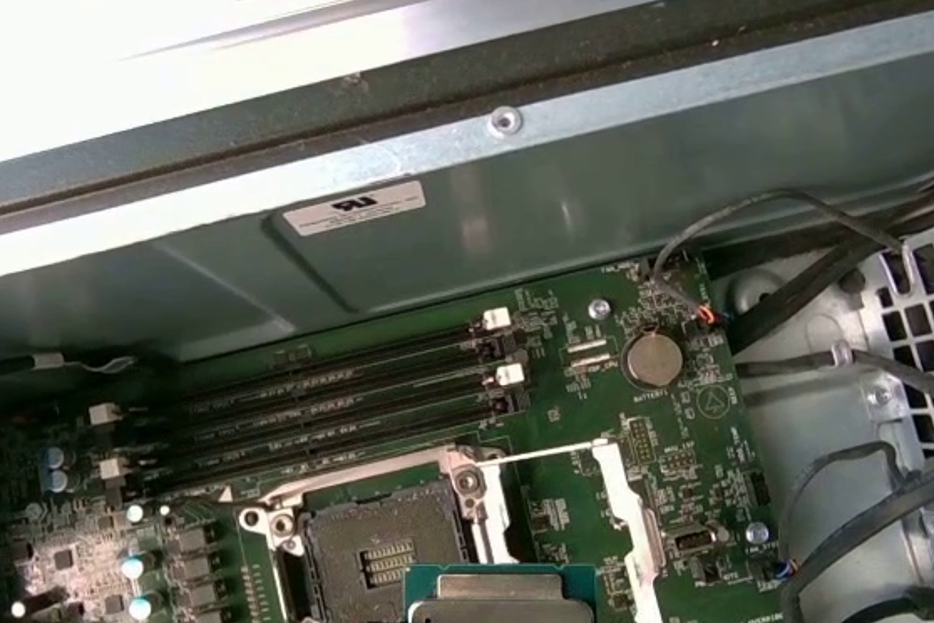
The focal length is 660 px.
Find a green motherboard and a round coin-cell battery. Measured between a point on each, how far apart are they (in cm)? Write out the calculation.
Green motherboard: at (563, 493), depth ≈ 24.7 cm
Round coin-cell battery: at (648, 355), depth ≈ 24.6 cm
Difference in the image plane ≈ 6.0 cm
Depth difference = 24.7 − 24.6 = 0.1 cm
Straight-line distance = √(difference in the image plane² + depth difference²) = √(6.0² + 0.1²) = 6.0 cm
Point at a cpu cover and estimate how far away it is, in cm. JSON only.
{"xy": [635, 533], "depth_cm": 24.4}
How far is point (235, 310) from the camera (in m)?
0.20
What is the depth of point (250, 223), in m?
0.14
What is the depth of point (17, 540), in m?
0.25
